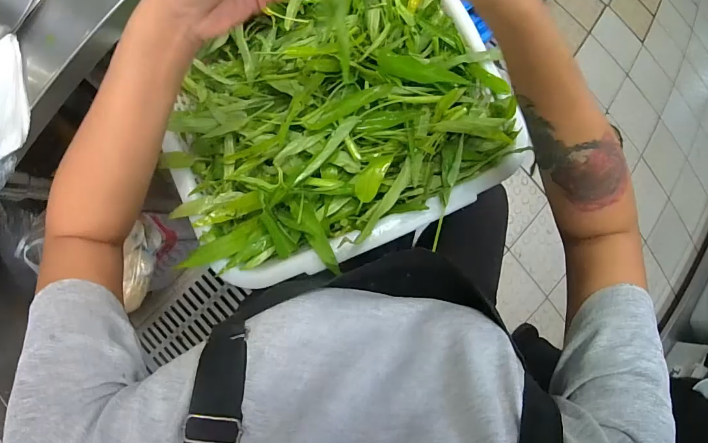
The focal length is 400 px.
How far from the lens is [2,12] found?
0.274 m

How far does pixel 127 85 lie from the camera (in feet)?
0.717

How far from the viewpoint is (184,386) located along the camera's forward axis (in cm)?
19.8

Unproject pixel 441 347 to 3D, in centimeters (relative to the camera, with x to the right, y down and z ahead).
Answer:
(6.3, 8.5, 26.3)

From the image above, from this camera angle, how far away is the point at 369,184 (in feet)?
1.121

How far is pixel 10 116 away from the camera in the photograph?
0.281m

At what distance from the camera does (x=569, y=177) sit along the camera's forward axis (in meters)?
0.266

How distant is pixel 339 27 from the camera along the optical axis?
21.6 cm

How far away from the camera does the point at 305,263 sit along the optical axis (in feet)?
1.201

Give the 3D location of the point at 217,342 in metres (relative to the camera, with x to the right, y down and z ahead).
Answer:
(-0.085, 0.079, 0.241)

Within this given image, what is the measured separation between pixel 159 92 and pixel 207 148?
14.9 centimetres

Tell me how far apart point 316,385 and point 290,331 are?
0.150ft

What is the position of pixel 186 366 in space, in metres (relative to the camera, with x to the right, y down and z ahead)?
(-0.098, 0.092, 0.220)

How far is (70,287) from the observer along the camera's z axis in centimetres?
22.2
